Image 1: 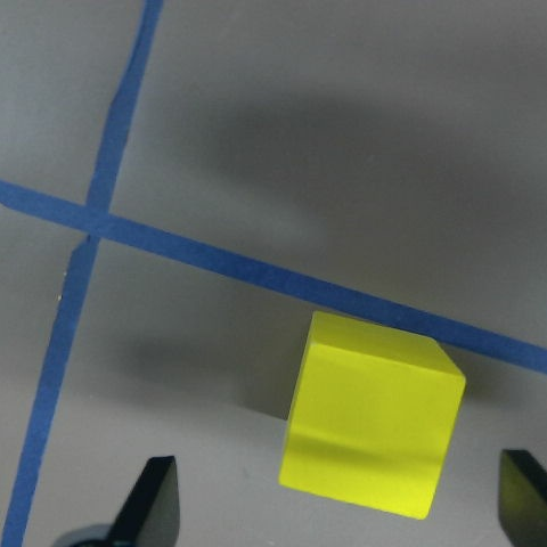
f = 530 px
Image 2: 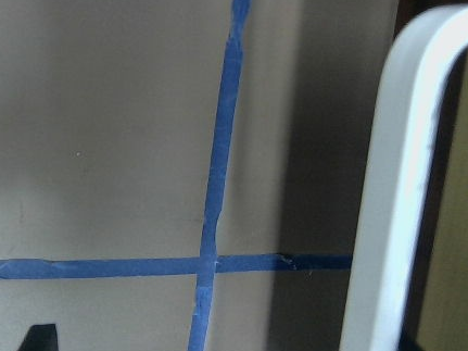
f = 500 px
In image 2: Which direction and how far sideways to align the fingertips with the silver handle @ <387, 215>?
right by 5.7cm
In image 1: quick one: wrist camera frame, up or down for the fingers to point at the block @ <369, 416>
up
